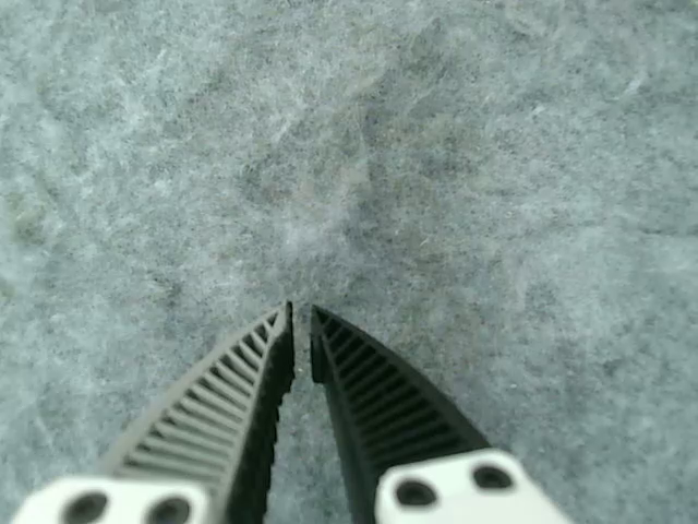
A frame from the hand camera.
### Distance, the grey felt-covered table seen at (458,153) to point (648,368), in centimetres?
8.2 centimeters

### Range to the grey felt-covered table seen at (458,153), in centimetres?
15.1 centimeters

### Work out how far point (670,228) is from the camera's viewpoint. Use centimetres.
14.7 centimeters

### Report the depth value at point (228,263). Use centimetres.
14.4 centimeters

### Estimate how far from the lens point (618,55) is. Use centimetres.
15.8 centimeters

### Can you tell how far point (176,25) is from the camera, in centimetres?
15.9 centimeters

